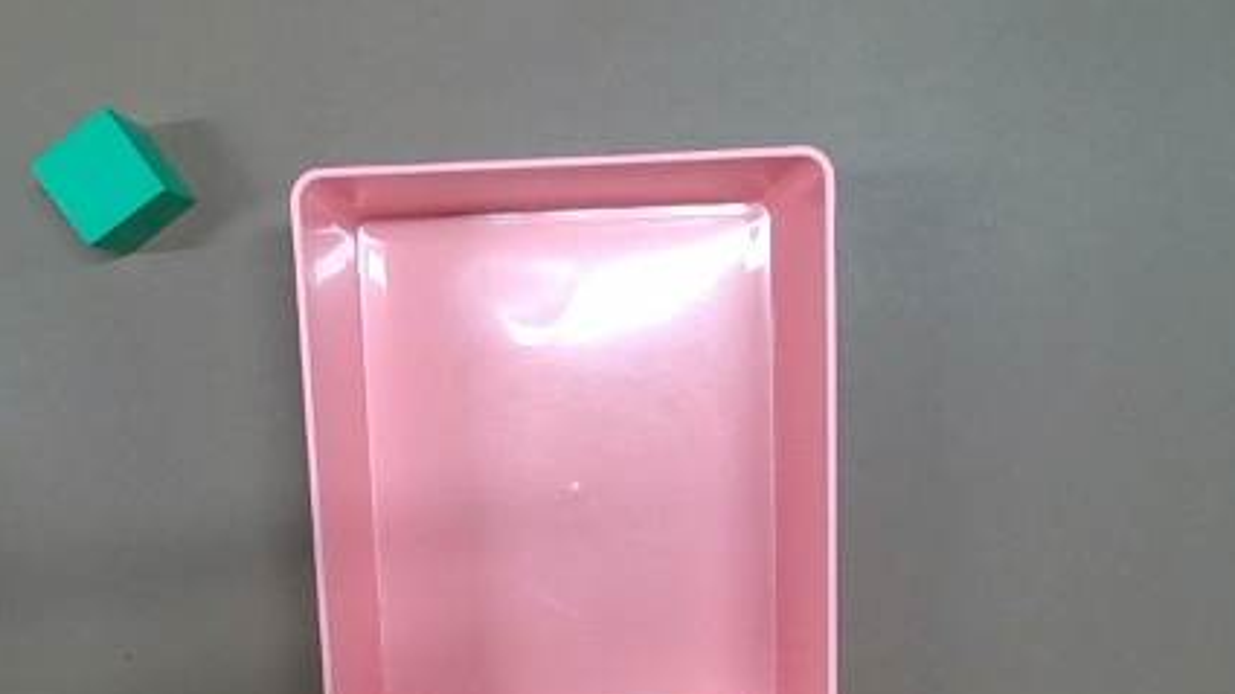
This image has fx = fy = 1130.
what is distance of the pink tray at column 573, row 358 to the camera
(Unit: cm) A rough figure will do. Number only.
60
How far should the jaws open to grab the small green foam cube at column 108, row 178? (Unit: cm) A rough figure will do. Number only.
6
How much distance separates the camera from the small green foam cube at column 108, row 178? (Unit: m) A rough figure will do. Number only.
0.55
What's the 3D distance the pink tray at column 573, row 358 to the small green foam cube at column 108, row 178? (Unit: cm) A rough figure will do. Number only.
25
